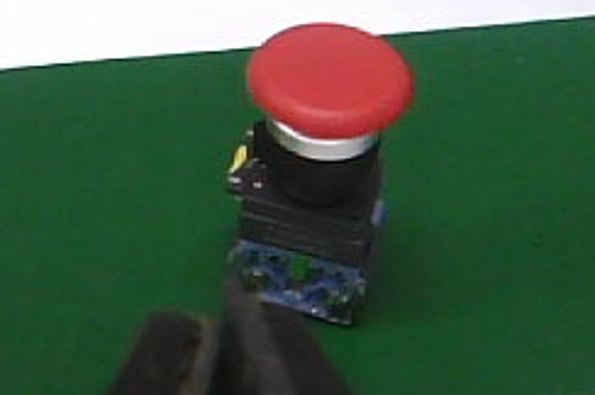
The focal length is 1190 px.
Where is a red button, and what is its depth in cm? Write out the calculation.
Pixel: (330, 81)
Opposite edges: (249, 80), (413, 80)
Size in the image = 413 - 249 = 164 px
Real size: about 3.8 cm
Depth = focal length * real size / size in the image = 1190 * 3.8 / 164 = 27.6 cm
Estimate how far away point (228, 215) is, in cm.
34.5
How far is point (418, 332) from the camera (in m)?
0.32
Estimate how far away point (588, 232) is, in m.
0.34
